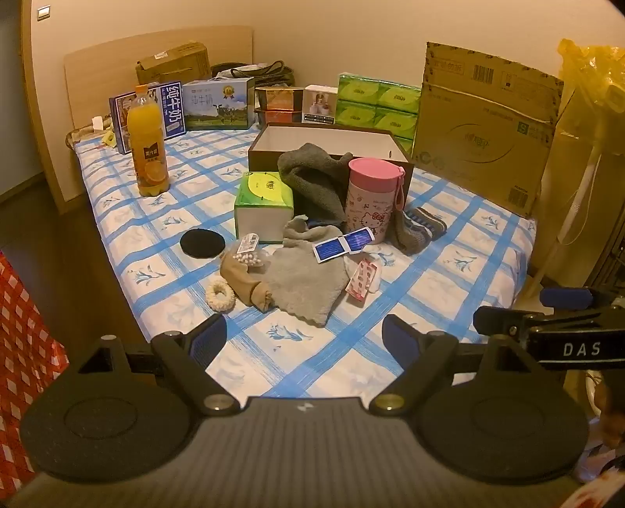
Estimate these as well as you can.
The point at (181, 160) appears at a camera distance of 32.4 in.
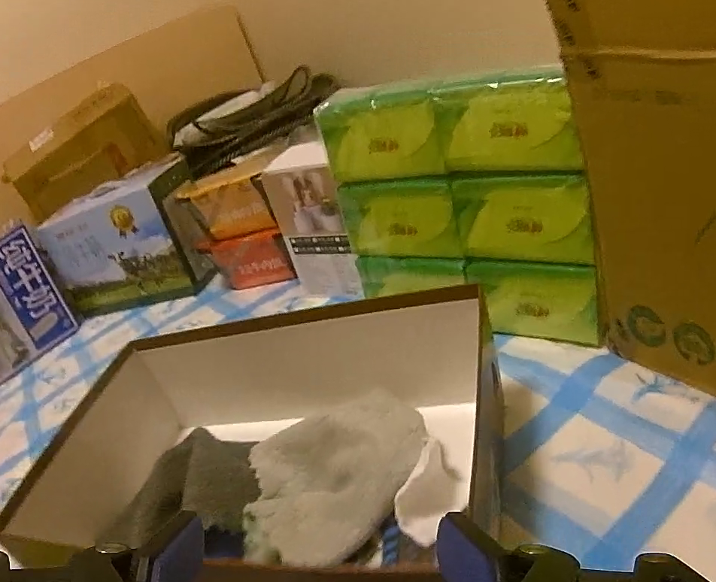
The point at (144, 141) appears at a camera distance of 58.5 in.
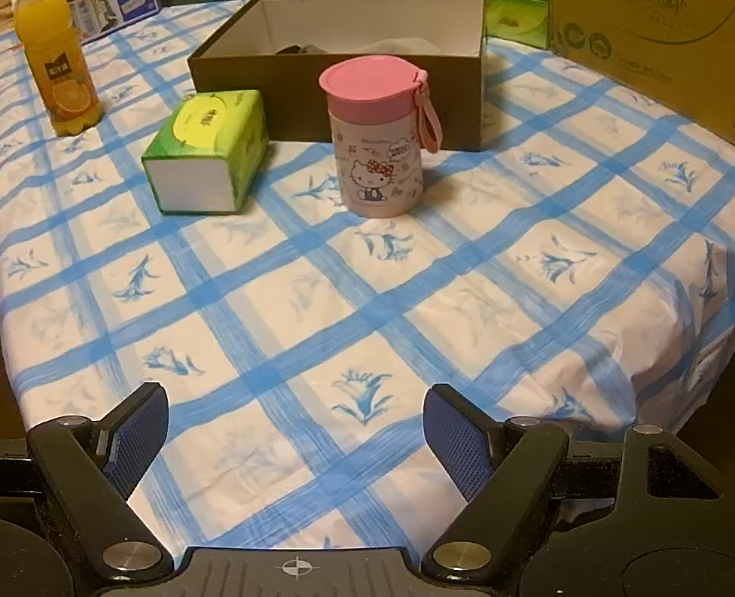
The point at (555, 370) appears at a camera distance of 16.5 in.
